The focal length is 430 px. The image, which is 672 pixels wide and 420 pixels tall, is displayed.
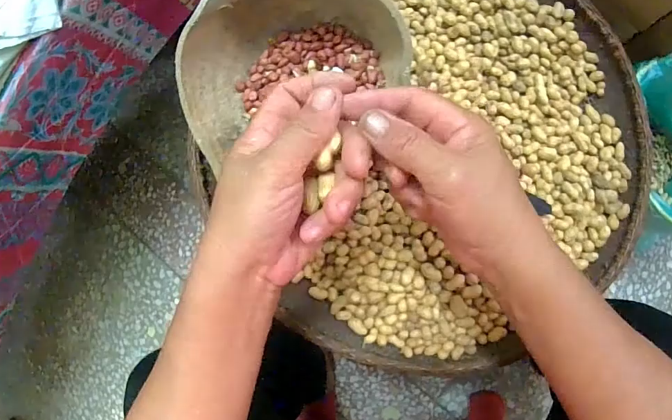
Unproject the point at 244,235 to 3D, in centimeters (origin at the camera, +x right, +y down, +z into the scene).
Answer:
(-5.0, 1.3, 22.7)

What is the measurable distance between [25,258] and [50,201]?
511 millimetres

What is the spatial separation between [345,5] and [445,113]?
218 millimetres

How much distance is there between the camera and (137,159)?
0.792m

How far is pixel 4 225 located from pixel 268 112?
0.395 m

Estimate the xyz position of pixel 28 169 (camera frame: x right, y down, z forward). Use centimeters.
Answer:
(-35.0, -6.6, 39.7)

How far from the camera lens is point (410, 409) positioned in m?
0.712

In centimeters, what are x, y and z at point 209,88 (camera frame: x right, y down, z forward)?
(-12.6, -12.8, 40.8)

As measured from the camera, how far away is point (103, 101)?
0.454 meters

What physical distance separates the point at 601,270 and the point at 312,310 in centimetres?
31.1

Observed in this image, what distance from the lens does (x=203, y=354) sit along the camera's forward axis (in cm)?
23.0

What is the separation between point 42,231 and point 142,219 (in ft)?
0.967

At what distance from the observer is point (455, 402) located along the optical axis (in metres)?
0.702

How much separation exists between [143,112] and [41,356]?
0.625 m

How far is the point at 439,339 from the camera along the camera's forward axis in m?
0.408

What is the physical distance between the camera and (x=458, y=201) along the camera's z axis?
0.220 meters

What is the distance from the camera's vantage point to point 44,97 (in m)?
0.360

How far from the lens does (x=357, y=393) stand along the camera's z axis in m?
0.724
